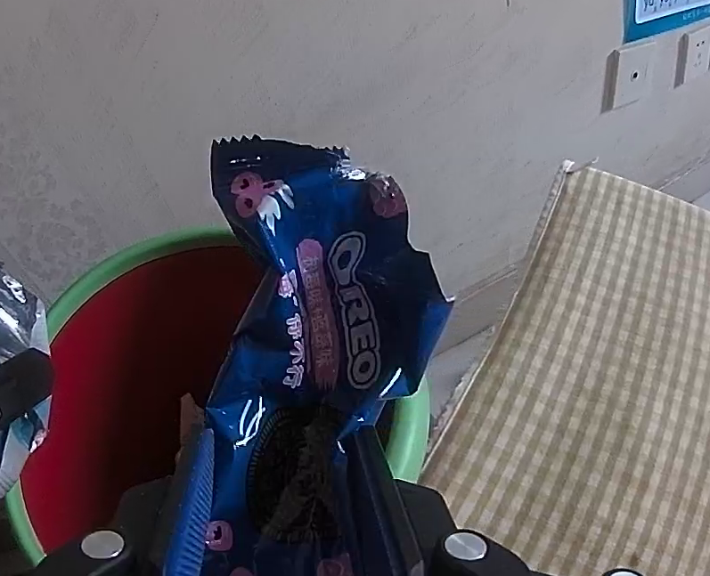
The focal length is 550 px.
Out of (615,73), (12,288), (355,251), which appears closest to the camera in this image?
(355,251)

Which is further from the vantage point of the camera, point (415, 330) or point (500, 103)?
point (500, 103)

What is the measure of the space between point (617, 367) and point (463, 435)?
0.09 metres

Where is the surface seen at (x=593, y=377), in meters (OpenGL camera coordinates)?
(0.126, -0.045, -0.266)

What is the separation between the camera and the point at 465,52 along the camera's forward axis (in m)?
0.49

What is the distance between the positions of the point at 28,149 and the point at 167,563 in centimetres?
39.2

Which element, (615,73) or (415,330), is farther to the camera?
(615,73)

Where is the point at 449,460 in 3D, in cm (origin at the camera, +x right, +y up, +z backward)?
(4.6, -8.1, -25.0)

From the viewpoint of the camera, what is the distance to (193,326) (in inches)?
14.95

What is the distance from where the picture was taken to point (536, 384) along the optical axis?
10.55 inches

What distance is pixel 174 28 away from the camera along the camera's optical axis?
1.163 feet

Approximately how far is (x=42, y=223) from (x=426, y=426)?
0.36 meters

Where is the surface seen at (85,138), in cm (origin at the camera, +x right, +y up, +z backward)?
(-20.6, 11.9, -37.7)

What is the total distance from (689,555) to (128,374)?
0.37m

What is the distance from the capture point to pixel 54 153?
0.37 m

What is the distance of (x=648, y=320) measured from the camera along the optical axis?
279 millimetres

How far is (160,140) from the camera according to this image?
41.1 cm

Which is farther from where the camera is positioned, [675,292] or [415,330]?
[675,292]

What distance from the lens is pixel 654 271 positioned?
0.980 feet

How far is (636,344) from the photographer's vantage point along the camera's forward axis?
0.27 metres

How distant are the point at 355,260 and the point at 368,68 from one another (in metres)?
0.39

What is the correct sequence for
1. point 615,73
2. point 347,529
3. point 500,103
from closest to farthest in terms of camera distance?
point 347,529 → point 500,103 → point 615,73

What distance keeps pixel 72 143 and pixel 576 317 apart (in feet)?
1.23
